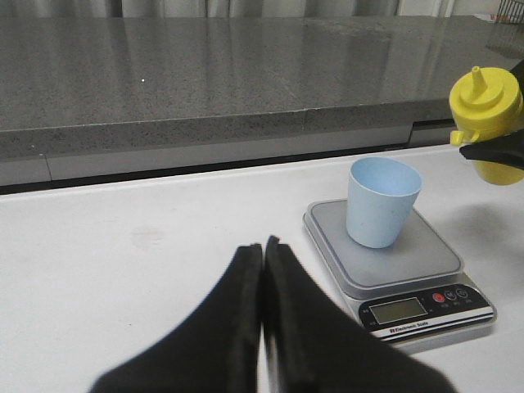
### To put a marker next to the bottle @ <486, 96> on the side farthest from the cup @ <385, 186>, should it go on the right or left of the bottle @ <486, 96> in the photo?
right

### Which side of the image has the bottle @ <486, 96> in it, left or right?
right

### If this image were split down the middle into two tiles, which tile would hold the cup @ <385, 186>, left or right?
right

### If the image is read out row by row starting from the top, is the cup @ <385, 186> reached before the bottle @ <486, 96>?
no

